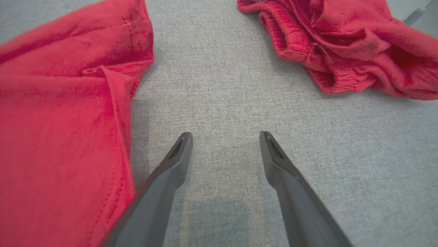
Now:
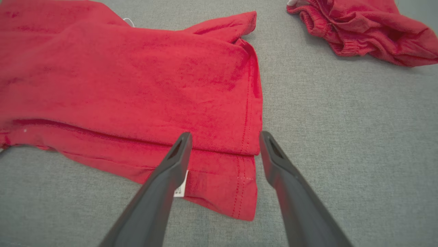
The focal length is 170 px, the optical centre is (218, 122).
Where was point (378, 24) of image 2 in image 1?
[388, 45]
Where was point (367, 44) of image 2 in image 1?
[367, 74]
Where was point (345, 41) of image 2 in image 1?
[338, 73]
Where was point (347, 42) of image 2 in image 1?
[340, 75]
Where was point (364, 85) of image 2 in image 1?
[364, 144]
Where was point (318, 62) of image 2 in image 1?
[294, 108]
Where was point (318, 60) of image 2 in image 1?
[295, 104]
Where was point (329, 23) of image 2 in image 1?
[313, 42]
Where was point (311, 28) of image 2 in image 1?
[281, 46]
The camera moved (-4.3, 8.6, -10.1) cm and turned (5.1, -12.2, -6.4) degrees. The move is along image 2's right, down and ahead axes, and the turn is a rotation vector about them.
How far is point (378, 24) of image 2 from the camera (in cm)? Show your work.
Same point in image 1: (388, 45)
Lens distortion: too large to triangulate
Depth by eye ≈ 19.0 cm
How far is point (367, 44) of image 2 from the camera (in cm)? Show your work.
Same point in image 1: (367, 74)
Lens distortion: too large to triangulate
Depth by eye ≈ 20.3 cm
